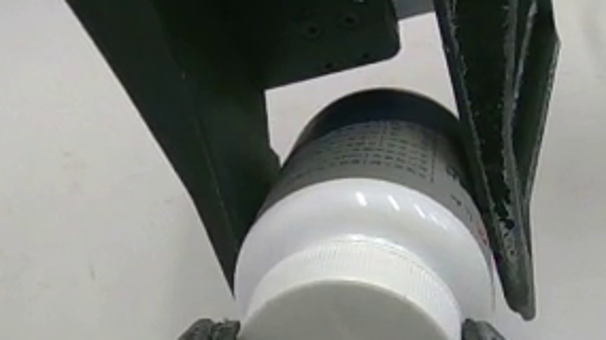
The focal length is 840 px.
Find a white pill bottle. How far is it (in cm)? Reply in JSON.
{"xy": [362, 260], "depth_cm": 13.7}
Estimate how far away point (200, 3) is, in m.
0.190
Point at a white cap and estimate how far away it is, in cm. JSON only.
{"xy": [347, 338], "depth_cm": 13.8}
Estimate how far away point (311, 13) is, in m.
0.203
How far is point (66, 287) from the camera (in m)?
0.441
